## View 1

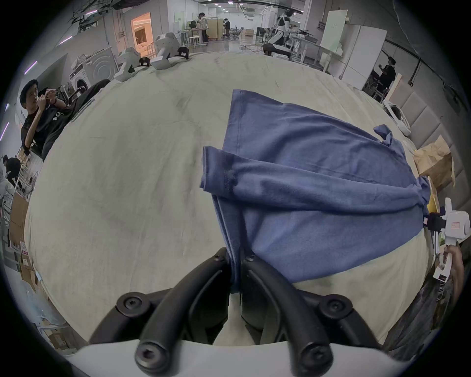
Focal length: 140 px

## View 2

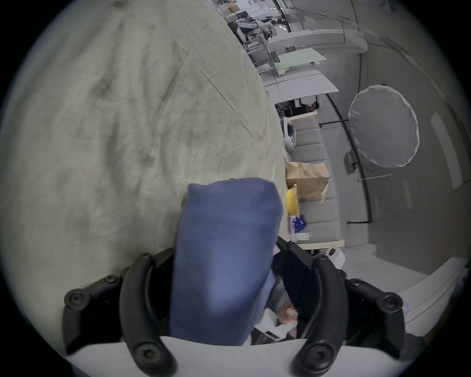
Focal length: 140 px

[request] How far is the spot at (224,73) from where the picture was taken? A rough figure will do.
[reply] I'd say 22 centimeters.
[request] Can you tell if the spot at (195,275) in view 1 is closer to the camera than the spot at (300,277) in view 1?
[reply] yes
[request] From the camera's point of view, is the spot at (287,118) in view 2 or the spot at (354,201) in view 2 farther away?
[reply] Probably the spot at (354,201) in view 2.
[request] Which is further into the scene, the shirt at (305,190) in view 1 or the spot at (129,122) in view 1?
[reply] It's the spot at (129,122) in view 1.
